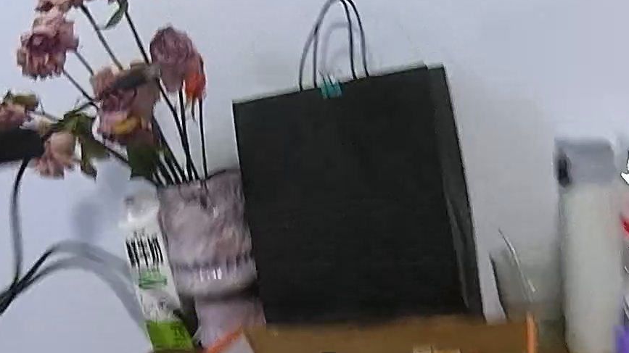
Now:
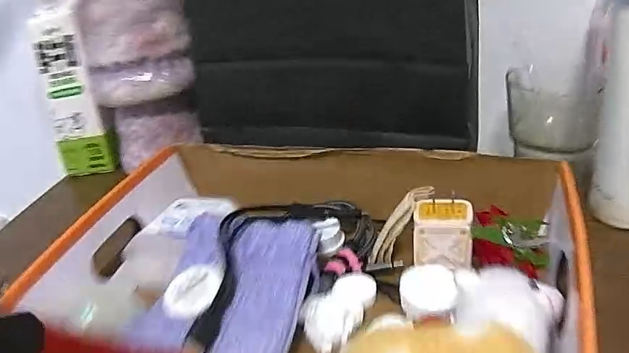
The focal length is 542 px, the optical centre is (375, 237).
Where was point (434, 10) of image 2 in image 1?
[426, 215]
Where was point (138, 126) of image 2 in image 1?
[214, 312]
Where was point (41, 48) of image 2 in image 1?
[132, 247]
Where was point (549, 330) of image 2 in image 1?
out of view
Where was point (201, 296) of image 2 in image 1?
out of view
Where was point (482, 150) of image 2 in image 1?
[486, 316]
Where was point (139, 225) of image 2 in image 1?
out of view
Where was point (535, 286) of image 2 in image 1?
out of view
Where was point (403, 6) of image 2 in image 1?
[404, 214]
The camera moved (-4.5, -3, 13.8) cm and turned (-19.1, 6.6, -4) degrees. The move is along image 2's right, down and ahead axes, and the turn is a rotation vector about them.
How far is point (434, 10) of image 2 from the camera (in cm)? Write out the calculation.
Match in image 1: (426, 215)
Lens distortion: too large to triangulate
Depth by eye ≈ 37.8 cm
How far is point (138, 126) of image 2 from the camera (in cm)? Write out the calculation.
Match in image 1: (214, 312)
Lens distortion: too large to triangulate
Depth by eye ≈ 50.2 cm
